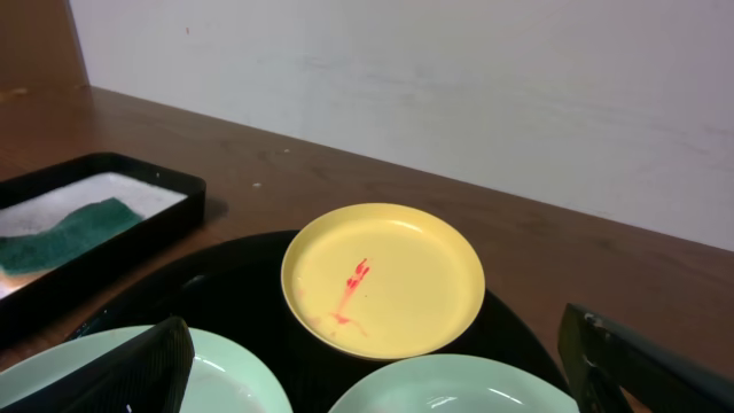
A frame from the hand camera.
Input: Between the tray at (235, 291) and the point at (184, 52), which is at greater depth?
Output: the point at (184, 52)
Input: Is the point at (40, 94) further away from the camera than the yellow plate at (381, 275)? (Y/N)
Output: Y
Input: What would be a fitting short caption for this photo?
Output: Robot gripper above plates on a table
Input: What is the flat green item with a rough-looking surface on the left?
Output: It looks like a scouring pad or a piece of cloth.
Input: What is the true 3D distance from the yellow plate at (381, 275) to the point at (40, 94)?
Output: approximately 867mm
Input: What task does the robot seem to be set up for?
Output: It seems to be set up for cleaning or handling dishes.
